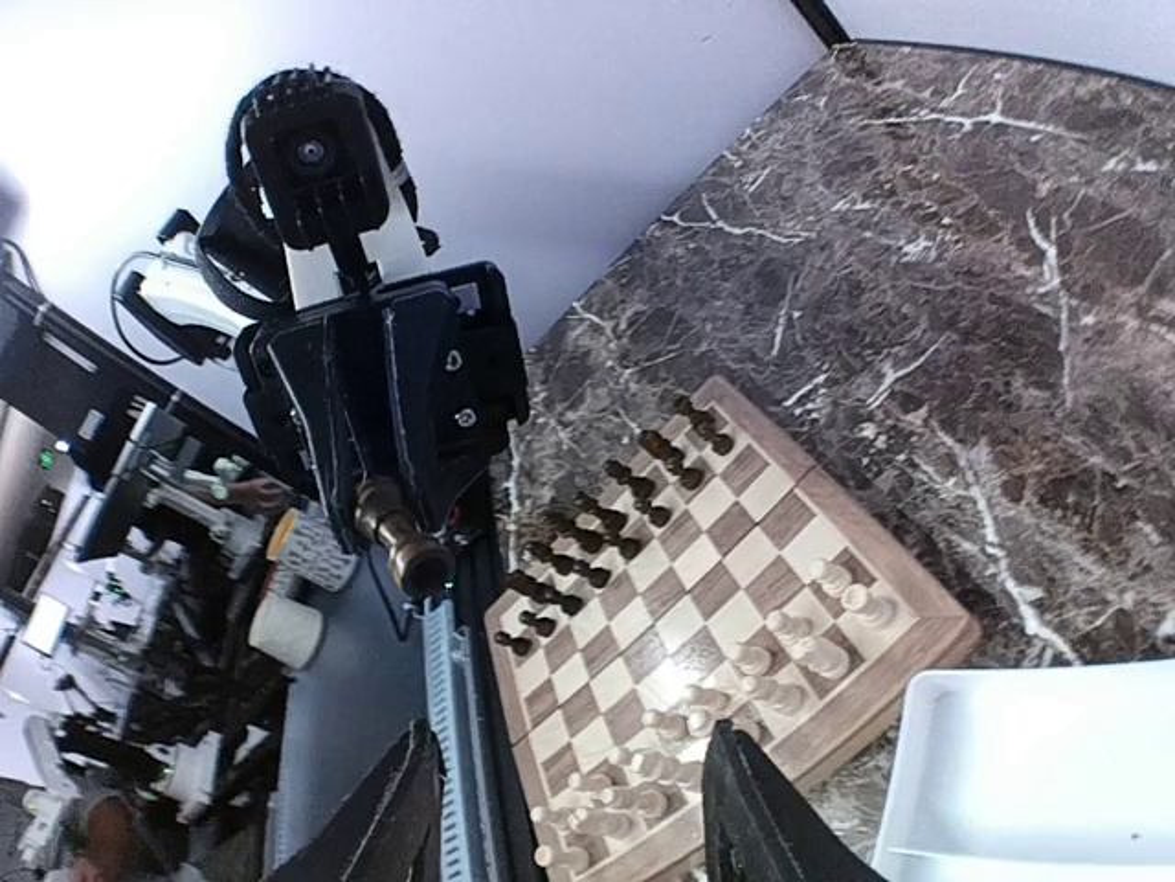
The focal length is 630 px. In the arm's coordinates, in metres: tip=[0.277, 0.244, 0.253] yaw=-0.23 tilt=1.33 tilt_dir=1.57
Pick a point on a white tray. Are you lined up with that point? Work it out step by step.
White tray: at (1034, 776)
Spot straight below the gripper: (934, 831)
Error right in the picture ≈ 0.053 m
Error up in the picture ≈ 0.008 m
Picture right, in the arm's axes = (cos(yaw), sin(yaw)) = (cos(-0.23), sin(-0.23)) = (0.974, -0.228)
Picture up, in the arm's axes = (-sin(yaw), cos(yaw)) = (0.228, 0.974)
Move = error right × picture right + error up × picture up = 0.053 × (0.974, -0.228) + 0.008 × (0.228, 0.974) = (0.053, -0.004) m
New position = tip + move = (0.277, 0.244) + (0.053, -0.004) = (0.330, 0.240) m
Distance to move = √(0.053² + (-0.004)²) = 0.053 m
Lined up (within 0.02 m)? 0.053 ≥ 0.02, so no
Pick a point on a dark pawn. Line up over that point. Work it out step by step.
Dark pawn: at (544, 625)
Spot straight below the gripper: (934, 831)
Error right in the picture ≈ -0.230 m
Error up in the picture ≈ 0.201 m
Picture right, in the arm's axes = (cos(yaw), sin(yaw)) = (cos(-0.23), sin(-0.23)) = (0.974, -0.228)
Picture up, in the arm's axes = (-sin(yaw), cos(yaw)) = (0.228, 0.974)
Move = error right × picture right + error up × picture up = -0.230 × (0.974, -0.228) + 0.201 × (0.228, 0.974) = (-0.178, 0.248) m
New position = tip + move = (0.277, 0.244) + (-0.178, 0.248) = (0.099, 0.492) m
Distance to move = √((-0.178)² + 0.248²) = 0.305 m
Lined up already (within 0.02 m)? 0.305 ≥ 0.02, so no
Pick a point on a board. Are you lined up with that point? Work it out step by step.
Board: at (737, 552)
Spot straight below the gripper: (934, 831)
Error right in the picture ≈ -0.067 m
Error up in the picture ≈ 0.189 m
Picture right, in the arm's axes = (cos(yaw), sin(yaw)) = (cos(-0.23), sin(-0.23)) = (0.974, -0.228)
Picture up, in the arm's axes = (-sin(yaw), cos(yaw)) = (0.228, 0.974)
Move = error right × picture right + error up × picture up = -0.067 × (0.974, -0.228) + 0.189 × (0.228, 0.974) = (-0.022, 0.199) m
New position = tip + move = (0.277, 0.244) + (-0.022, 0.199) = (0.255, 0.443) m
Distance to move = √((-0.022)² + 0.199²) = 0.200 m
Lined up (within 0.02 m)? 0.200 ≥ 0.02, so no
